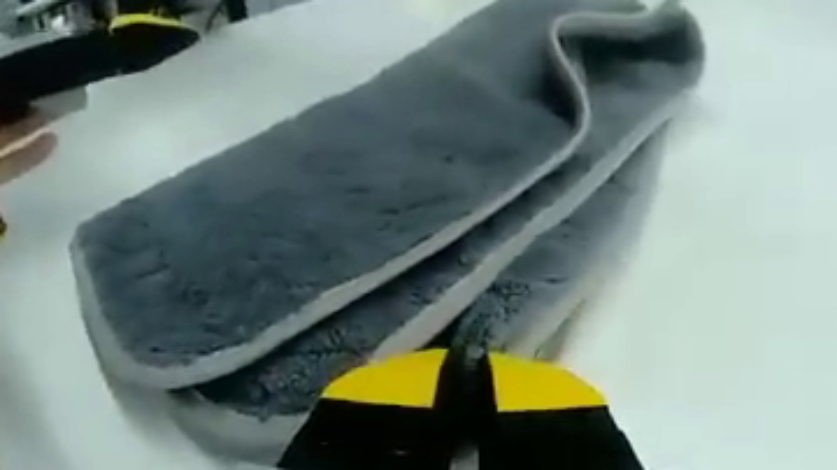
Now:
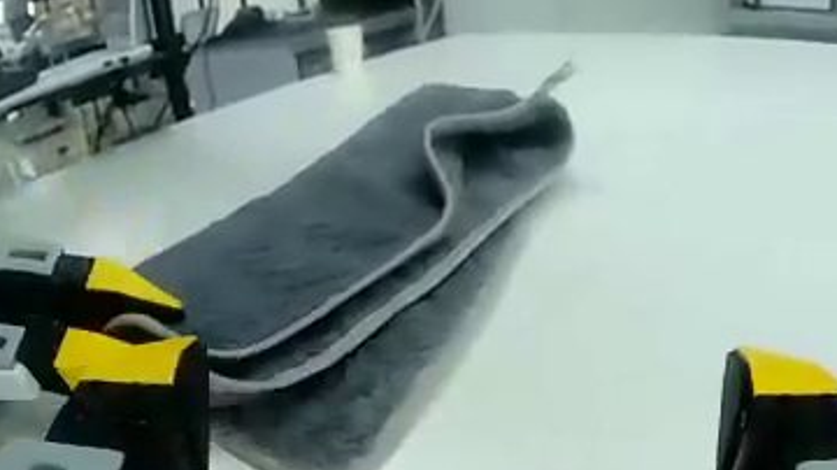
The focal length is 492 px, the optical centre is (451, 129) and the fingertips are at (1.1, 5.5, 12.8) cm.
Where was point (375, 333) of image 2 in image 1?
[501, 274]
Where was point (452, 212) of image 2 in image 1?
[588, 125]
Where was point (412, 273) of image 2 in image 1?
[543, 198]
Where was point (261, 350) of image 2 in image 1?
[361, 294]
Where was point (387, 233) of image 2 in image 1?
[509, 146]
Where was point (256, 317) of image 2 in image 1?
[345, 248]
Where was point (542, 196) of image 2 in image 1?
[674, 118]
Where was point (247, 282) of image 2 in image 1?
[329, 200]
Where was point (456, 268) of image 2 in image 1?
[592, 195]
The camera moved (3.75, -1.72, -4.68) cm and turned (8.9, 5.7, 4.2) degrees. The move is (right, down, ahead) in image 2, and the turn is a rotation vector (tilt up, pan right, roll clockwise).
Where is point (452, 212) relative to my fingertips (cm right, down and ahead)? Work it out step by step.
In image 1: (588, 125)
Lens distortion: small
Without the rotation = (588, 125) rotated by (-8.9, -5.7, -4.2) degrees = (540, 193)
Shift in x = 540 - 452 = 88 px
Pixels from centre = 540 - 451 = 89 px
Depth = (focal length * move right - pixels from centre * move ahead) / shift = (492 * 3.75 - 89 * (-4.68)) / 88 = (1845 - (-416.52)) / 88 = 2261.52 / 88 = 25.7 cm
Right of the camera = (x - centre x) * depth / focal length = (452 - 451) * 25.7 / 492 = 0.1 cm
Down from the camera = (y - centre y) * depth / focal length = (212 - 129) * 25.7 / 492 = 4.3 cm
From the fingertips = (right, down, depth) - fingertips = (0.1, 4.3, 25.7) - (1.1, 5.5, 12.8) = (-1.0, -1.2, 12.9) cm
Between the fingers? no
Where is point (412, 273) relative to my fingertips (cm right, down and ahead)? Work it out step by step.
In image 1: (543, 198)
Lens distortion: small
Without the rotation = (543, 198) rotated by (-8.9, -5.7, -4.2) degrees = (503, 271)
Shift in x = 503 - 412 = 91 px
Pixels from centre = 503 - 451 = 52 px
Depth = (focal length * move right - pixels from centre * move ahead) / shift = (492 * 3.75 - 52 * (-4.68)) / 91 = (1845 - (-243.36)) / 91 = 2088.36 / 91 = 22.9 cm
Right of the camera ≈ -1.9 cm
Down from the camera ≈ 6.9 cm
From the fingertips = (right, down, depth) - fingertips = (-1.9, 6.9, 22.9) - (1.1, 5.5, 12.8) = (-3.0, 1.4, 10.1) cm
Between the fingers? no
